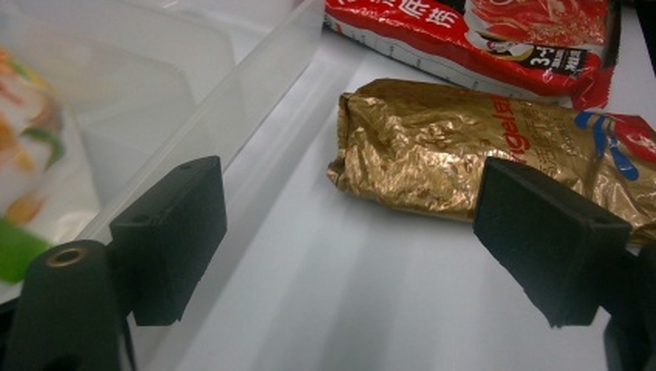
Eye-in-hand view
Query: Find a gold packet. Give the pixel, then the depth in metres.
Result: (464, 166), 0.153 m
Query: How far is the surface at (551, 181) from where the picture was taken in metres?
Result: 0.085 m
